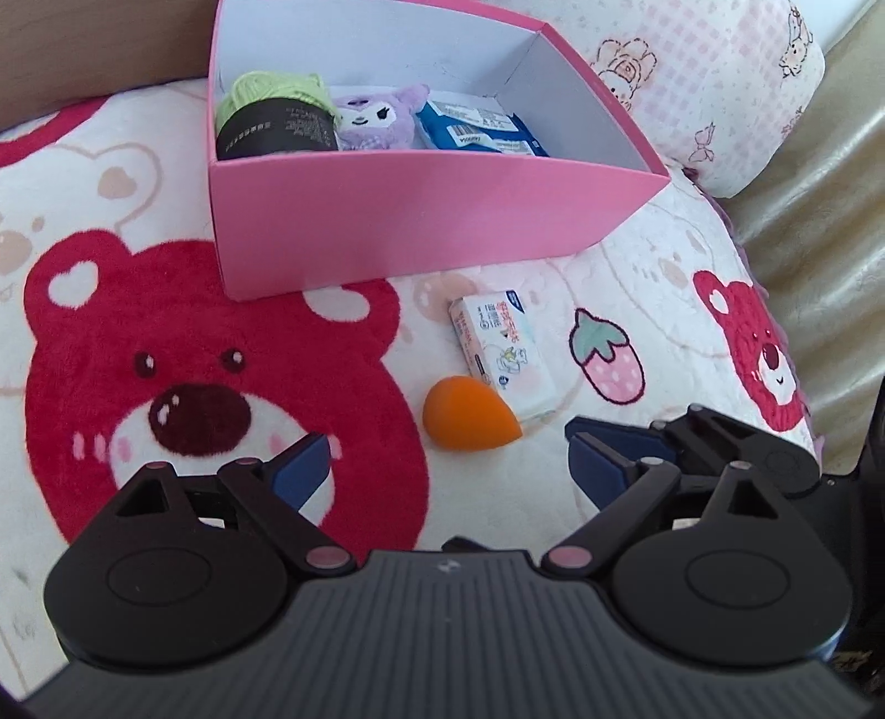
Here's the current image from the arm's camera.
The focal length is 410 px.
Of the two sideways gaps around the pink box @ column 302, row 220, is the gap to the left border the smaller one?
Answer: yes
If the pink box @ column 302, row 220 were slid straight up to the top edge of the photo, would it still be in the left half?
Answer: yes
